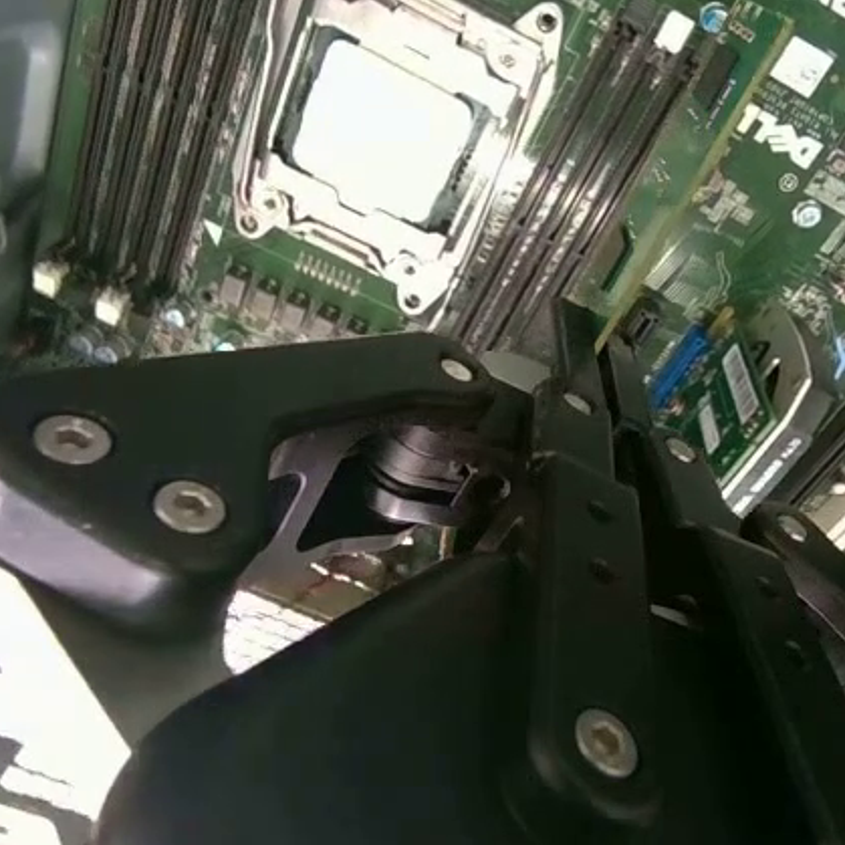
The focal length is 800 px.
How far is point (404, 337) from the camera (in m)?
0.122
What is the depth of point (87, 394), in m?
0.078
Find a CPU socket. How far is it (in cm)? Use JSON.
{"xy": [394, 105], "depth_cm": 22.1}
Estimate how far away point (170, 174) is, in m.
0.243
